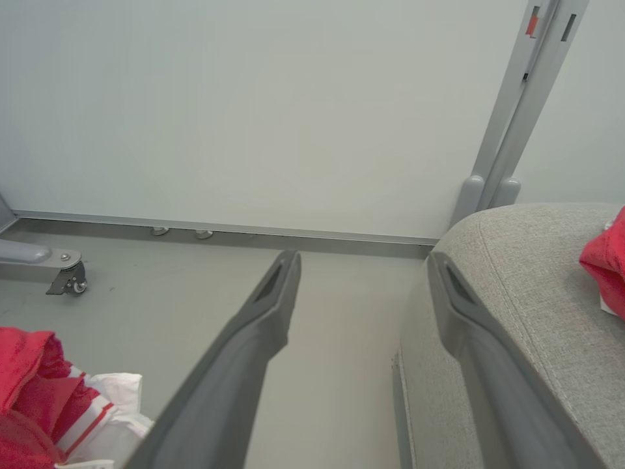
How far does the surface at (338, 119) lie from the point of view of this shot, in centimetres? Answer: Roughly 52.5 centimeters.
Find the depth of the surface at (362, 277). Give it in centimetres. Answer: Its depth is about 67.6 centimeters.
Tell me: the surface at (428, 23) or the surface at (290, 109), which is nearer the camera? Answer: Closer: the surface at (428, 23)
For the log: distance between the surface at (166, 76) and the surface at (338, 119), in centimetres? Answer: It comes to 27.5 centimeters.
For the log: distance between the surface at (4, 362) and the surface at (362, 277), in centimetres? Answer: approx 56.0 centimeters
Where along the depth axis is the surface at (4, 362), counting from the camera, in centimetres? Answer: I'd say 19.5 centimeters.
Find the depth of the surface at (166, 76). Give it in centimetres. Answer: About 51.5 centimeters.
